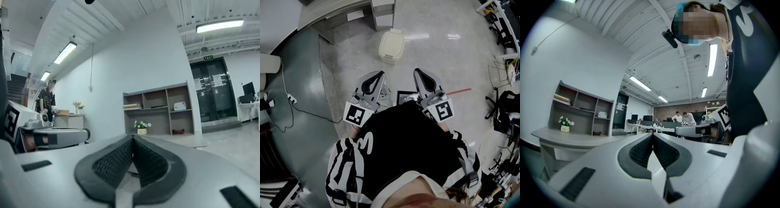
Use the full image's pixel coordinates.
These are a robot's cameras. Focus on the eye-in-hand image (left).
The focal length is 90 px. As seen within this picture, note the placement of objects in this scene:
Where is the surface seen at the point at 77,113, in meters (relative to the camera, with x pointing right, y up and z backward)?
(-1.258, -0.240, -2.056)

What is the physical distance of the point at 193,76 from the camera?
3.219 meters

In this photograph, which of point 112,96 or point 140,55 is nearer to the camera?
point 140,55

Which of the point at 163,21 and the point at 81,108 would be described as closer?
the point at 163,21

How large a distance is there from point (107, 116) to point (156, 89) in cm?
105.7

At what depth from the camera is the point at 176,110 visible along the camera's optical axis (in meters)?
1.002

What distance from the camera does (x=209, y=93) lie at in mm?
2908

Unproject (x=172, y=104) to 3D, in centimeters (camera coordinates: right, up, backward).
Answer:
(54.8, -1.6, -110.8)

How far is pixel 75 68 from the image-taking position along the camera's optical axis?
2.552 metres

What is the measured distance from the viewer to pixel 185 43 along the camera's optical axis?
2142 mm

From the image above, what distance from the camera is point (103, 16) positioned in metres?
1.379

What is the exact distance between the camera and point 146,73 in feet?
4.354

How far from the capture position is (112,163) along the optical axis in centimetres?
7.3

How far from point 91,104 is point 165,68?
5.459ft

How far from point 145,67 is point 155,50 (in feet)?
1.013

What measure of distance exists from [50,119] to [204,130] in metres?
4.583

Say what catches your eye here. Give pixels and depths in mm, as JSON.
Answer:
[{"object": "green sign", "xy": [208, 58], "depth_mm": 2342}, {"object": "door", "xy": [210, 91], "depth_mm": 2865}]

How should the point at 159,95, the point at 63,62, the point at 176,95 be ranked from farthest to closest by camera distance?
the point at 63,62
the point at 159,95
the point at 176,95
